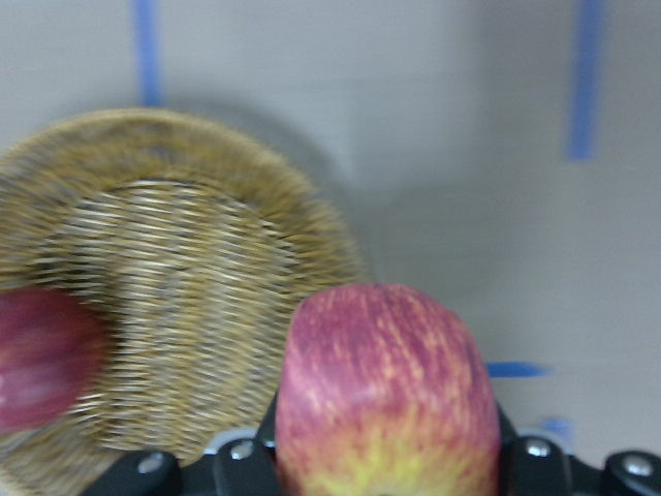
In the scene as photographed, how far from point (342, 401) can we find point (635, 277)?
0.235 m

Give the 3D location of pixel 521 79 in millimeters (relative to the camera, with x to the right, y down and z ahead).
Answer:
(101, -92, 258)

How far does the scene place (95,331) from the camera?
0.285 m

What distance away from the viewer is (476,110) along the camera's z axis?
26.2cm

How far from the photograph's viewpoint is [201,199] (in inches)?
10.76

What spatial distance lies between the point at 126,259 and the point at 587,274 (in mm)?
269

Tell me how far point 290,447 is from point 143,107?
231 millimetres

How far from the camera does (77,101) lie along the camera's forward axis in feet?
0.919

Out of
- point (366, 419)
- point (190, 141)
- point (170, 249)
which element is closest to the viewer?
point (366, 419)

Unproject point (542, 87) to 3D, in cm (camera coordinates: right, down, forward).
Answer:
(11.3, -8.7, 25.8)

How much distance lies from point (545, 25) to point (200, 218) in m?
0.216

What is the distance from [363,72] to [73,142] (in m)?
0.160

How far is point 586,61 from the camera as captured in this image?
254 mm

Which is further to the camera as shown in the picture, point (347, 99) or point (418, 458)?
point (347, 99)

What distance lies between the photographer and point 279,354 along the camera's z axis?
28.7 cm

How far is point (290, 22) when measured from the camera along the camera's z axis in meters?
0.263

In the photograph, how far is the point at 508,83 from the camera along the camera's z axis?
0.849 feet

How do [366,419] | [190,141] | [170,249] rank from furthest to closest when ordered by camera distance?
[170,249]
[190,141]
[366,419]

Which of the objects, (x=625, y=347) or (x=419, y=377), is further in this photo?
(x=625, y=347)

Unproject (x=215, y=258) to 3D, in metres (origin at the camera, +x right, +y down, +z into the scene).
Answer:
(-0.069, 0.005, 0.282)

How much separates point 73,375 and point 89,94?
0.528 ft

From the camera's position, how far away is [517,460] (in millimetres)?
112

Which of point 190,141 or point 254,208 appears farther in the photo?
point 254,208
